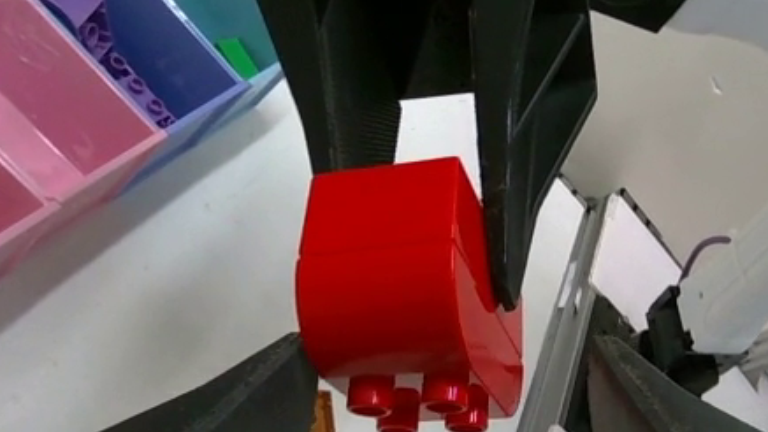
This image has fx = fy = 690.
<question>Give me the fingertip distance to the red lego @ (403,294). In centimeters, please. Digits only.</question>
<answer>2.9</answer>
